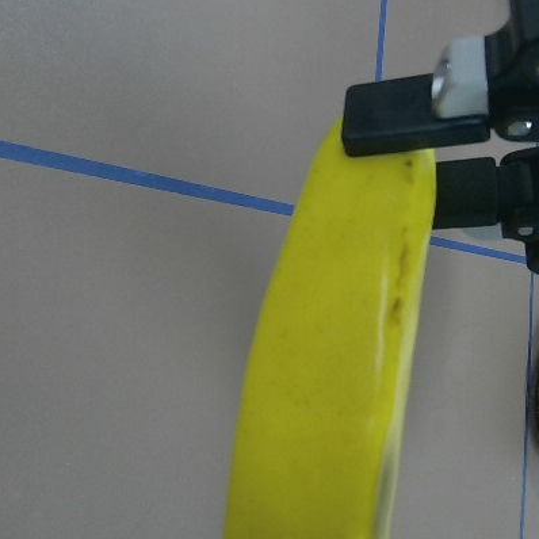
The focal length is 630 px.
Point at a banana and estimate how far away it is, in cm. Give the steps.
Location: (325, 390)
Edges: (257, 327), (413, 349)
Apparent size = √((413 - 257)² + (349 - 327)²) = 158 px
True size ≈ 4.0 cm
Depth = focal length · true size / apparent size = 630 · 4.0 / 158 = 15.9 cm
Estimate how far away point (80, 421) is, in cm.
39.8
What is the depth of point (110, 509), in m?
0.413
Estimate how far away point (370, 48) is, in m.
0.623
